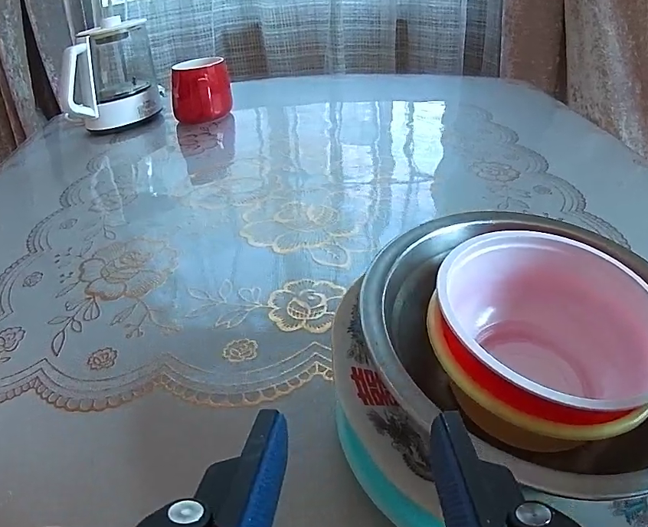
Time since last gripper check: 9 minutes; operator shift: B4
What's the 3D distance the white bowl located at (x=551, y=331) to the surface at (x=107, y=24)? around 71 cm
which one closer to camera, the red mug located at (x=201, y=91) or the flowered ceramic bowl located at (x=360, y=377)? the flowered ceramic bowl
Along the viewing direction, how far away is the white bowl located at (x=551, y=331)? around 23 cm
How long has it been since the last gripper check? It has been 9 minutes since the last gripper check.
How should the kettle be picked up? Gently, by its handle.
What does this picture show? A gripper is over a table with a floral-patterned covering, which holds a stack of bowls and basins, a red mug and a glass kettle, with curtains behind.
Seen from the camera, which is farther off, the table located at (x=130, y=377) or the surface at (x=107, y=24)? the surface at (x=107, y=24)
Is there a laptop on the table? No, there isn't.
